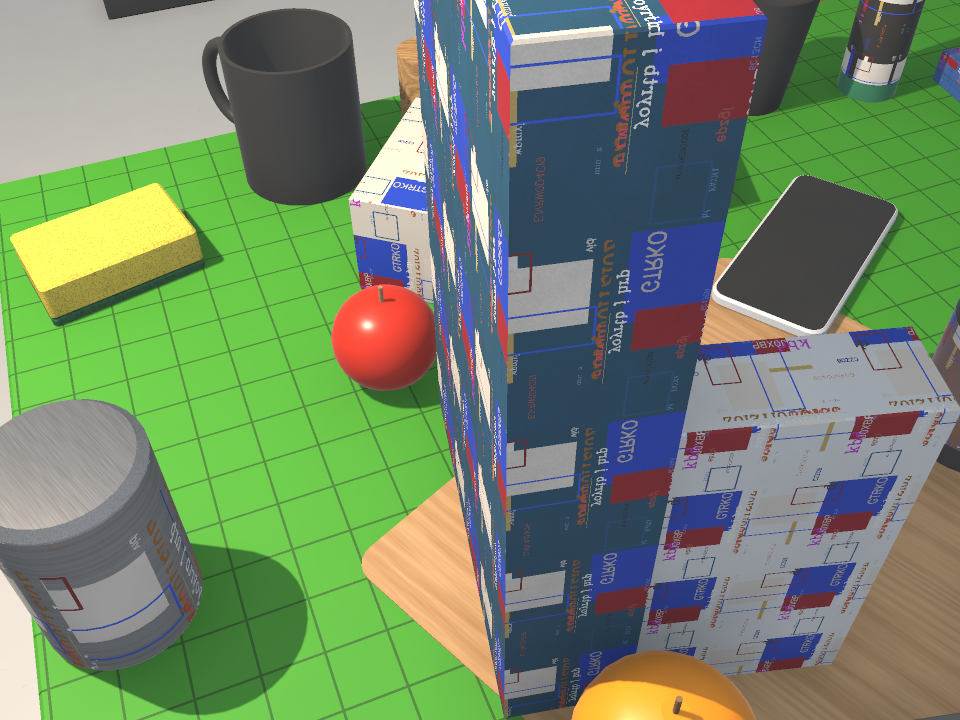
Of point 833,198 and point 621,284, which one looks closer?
point 621,284

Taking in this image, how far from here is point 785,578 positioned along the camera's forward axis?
15.31 inches

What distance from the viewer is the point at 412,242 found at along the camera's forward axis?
0.59 metres

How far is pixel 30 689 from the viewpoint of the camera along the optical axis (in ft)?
3.59

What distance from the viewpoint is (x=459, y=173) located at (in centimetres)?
32.1

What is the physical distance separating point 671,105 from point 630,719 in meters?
0.24

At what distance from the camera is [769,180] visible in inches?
27.83

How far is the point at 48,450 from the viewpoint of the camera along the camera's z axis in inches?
15.83

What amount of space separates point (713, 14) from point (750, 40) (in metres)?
0.01

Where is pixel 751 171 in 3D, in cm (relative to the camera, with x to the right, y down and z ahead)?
(19.6, -13.6, 71.5)

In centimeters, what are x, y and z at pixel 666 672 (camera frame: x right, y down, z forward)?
(7.1, 11.9, 37.7)

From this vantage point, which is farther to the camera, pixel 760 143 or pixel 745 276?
pixel 760 143

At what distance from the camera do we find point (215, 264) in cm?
65.1

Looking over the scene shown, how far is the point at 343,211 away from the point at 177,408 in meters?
0.20

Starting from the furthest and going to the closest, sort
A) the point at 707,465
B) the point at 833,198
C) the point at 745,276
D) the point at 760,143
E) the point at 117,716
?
the point at 760,143 → the point at 833,198 → the point at 745,276 → the point at 117,716 → the point at 707,465

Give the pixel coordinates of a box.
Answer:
[573, 296]

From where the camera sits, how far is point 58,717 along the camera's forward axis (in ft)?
1.44

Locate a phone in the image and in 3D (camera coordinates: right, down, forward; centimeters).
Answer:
(805,256), at (20.9, -6.6, 63.5)

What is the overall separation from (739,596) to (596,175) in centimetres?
22.7
